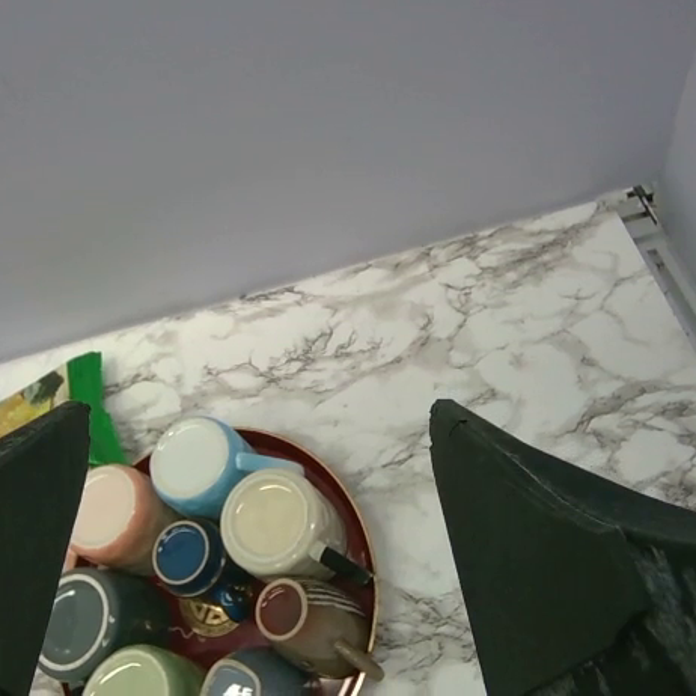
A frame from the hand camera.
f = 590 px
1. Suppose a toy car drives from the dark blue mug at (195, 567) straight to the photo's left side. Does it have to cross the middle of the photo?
no
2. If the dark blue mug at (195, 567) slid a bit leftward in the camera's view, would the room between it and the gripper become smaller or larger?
larger
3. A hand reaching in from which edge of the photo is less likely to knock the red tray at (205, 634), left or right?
right
